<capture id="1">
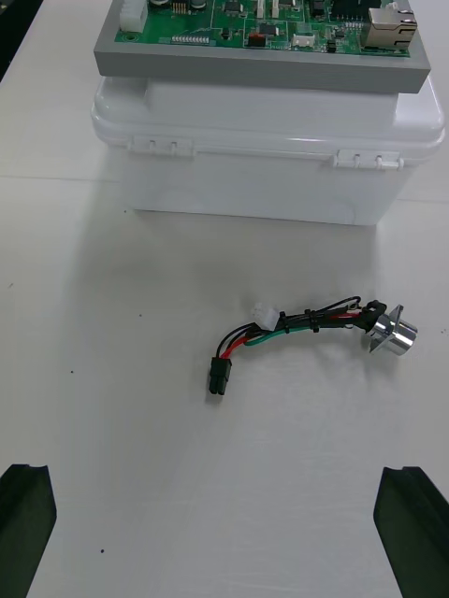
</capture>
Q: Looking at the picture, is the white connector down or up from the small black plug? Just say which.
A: Up
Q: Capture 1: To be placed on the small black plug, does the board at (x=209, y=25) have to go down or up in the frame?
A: Down
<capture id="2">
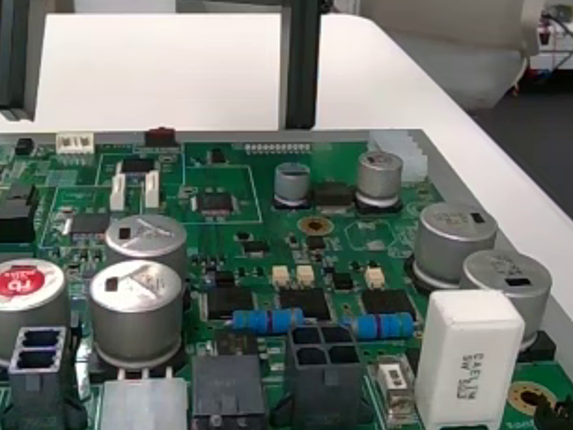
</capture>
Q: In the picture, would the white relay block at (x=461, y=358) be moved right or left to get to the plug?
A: Left
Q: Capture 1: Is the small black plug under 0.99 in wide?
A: Yes
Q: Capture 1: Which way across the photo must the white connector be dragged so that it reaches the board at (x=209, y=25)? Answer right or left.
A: Right
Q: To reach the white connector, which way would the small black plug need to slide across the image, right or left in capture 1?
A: Left
